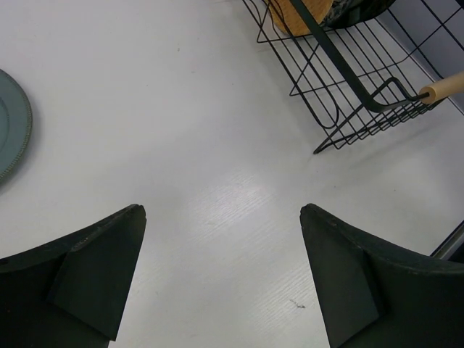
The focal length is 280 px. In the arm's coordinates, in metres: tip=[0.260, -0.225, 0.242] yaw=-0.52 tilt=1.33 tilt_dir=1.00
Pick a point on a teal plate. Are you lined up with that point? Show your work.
Teal plate: at (15, 106)
Where the gripper would land, going straight down: (191, 266)
Error right in the image ≈ -0.236 m
Error up in the image ≈ 0.185 m
Image right, in the arm's axes = (cos(yaw), sin(yaw)) = (cos(-0.52), sin(-0.52)) = (0.868, -0.497)
Image up, in the arm's axes = (-sin(yaw), cos(yaw)) = (0.497, 0.868)
Move = error right * image right + error up * image up = -0.236 * (0.868, -0.497) + 0.185 * (0.497, 0.868) = (-0.113, 0.278) m
New position = tip + move = (0.260, -0.225) + (-0.113, 0.278) = (0.147, 0.053) m
Distance to move = sqrt((-0.113)^2 + 0.278^2) = 0.300 m
Lined up (within 0.02 m)? 0.300 >= 0.02, so no
